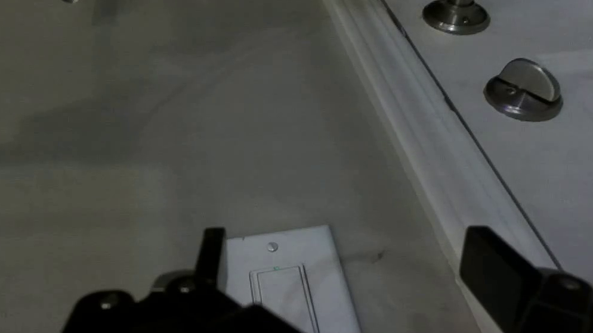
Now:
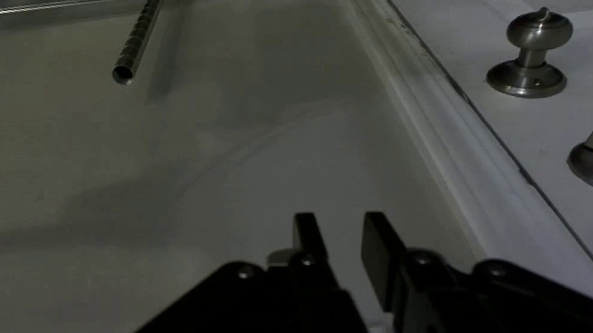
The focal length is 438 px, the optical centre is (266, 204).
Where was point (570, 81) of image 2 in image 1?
[493, 19]
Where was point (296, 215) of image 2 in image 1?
moved
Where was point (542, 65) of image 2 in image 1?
[471, 3]
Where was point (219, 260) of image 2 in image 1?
[181, 175]
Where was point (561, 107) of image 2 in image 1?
[483, 43]
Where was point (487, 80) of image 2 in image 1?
[423, 16]
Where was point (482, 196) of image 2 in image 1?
[413, 119]
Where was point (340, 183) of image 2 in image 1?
[290, 107]
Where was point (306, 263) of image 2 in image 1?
on the gripper
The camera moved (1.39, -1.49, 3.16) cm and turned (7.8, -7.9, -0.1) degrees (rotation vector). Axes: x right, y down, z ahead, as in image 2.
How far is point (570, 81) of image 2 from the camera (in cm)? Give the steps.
Match in image 1: (493, 19)
Lens distortion: small
Corrected for the turn = (493, 19) rotated by (-7.8, 7.9, 0.1) degrees = (563, 74)
Shift in x = 563 − 570 = -7 px, too small to triangulate
Depth ≈ 41.7 cm
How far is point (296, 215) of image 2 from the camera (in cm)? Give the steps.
Match in image 1: it moved, so can't triangulate
Depth ≈ 16.7 cm
